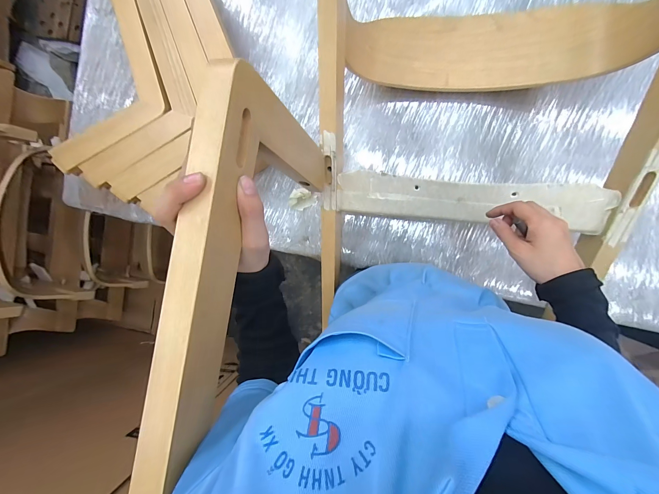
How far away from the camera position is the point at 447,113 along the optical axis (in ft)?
1.971

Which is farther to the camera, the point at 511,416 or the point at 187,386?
the point at 187,386

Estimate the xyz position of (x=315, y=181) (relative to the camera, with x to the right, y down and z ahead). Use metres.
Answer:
(-0.023, -0.109, 0.458)

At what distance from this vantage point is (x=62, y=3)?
54.87 inches

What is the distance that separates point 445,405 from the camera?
15.6 cm

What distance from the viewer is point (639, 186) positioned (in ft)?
1.355

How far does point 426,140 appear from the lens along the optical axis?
610mm

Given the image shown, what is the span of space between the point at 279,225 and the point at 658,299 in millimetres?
793

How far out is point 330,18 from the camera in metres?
0.410

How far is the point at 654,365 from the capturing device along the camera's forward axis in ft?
4.090

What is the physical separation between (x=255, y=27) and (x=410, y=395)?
0.824m

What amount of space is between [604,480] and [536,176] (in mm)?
608

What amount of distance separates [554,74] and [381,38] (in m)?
0.321

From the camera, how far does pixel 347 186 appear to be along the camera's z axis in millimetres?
529

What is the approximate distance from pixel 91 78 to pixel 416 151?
88.2cm

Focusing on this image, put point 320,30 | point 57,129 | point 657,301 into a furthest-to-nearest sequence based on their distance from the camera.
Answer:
point 57,129, point 657,301, point 320,30

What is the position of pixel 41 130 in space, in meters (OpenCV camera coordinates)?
(-1.051, -0.425, 1.013)

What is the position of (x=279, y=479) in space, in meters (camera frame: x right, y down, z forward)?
(-0.027, 0.125, 0.150)

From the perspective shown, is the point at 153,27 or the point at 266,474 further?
the point at 153,27

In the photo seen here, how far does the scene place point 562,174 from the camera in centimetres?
56.7

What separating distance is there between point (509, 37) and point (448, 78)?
12.6cm

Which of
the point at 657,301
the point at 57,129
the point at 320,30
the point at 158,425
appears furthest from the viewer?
the point at 57,129

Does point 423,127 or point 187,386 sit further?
point 423,127
